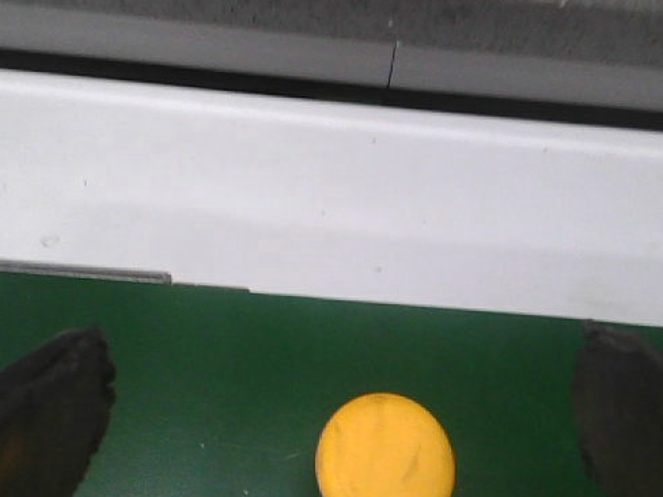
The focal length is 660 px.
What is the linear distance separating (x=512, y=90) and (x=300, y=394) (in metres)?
0.250

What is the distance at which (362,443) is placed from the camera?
20.2 cm

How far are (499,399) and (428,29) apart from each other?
0.674 feet

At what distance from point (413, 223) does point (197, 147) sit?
5.42 inches

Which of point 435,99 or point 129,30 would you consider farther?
point 435,99

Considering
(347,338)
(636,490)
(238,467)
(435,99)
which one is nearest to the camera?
(636,490)

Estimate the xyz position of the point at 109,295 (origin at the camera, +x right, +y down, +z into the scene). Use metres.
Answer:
(-0.092, 0.019, 0.280)

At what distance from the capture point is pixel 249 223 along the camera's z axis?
0.378 meters

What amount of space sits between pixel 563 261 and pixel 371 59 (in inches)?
6.37

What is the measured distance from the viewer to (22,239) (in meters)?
0.367

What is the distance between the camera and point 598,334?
98 millimetres

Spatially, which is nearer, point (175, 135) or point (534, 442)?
point (534, 442)

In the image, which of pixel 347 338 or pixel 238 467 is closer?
pixel 238 467

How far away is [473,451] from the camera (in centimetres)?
25.6

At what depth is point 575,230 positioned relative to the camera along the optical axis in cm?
38.4

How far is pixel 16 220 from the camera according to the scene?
14.66 inches

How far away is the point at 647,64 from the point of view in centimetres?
37.2

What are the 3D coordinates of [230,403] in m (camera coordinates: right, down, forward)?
(-0.039, 0.060, 0.261)

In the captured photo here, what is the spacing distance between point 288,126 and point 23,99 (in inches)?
6.42

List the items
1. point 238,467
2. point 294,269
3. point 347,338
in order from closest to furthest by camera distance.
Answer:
1. point 238,467
2. point 347,338
3. point 294,269

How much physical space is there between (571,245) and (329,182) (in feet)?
0.472

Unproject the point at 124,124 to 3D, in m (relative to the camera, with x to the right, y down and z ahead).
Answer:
(-0.126, -0.076, 0.408)

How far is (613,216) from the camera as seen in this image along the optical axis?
1.279ft
